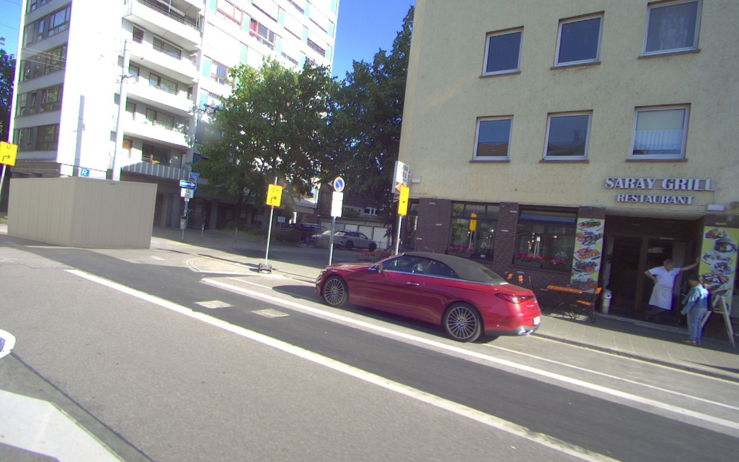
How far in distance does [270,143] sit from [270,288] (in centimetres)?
1707

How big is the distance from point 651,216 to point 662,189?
5.28 ft

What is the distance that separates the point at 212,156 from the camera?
29.6 metres

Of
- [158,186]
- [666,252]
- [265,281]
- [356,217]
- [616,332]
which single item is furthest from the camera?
[356,217]

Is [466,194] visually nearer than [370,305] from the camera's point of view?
No

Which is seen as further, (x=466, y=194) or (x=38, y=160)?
(x=38, y=160)

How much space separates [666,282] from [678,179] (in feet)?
8.25

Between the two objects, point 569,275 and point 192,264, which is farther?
point 192,264

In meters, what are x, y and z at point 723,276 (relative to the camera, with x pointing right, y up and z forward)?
(8.47, -0.81, 9.12)

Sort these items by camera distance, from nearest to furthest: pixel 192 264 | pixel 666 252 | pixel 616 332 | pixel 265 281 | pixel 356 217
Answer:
1. pixel 616 332
2. pixel 265 281
3. pixel 192 264
4. pixel 666 252
5. pixel 356 217

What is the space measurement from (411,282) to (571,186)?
21.9 feet

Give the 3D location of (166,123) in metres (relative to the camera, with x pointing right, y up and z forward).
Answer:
(-17.51, 9.73, 32.45)

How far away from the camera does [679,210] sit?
31.6 ft

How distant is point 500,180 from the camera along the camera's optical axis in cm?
1203

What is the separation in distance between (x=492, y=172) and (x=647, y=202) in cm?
420

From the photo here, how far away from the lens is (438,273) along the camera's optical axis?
738 centimetres

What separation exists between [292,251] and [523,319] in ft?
62.3

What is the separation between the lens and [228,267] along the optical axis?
40.8ft

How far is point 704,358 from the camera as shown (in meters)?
7.50

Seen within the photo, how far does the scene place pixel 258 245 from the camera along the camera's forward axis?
78.7 feet

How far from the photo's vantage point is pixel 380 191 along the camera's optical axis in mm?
22850

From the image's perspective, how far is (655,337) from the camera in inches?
351

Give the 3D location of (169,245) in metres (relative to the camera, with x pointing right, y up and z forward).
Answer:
(-9.53, -0.21, 17.95)
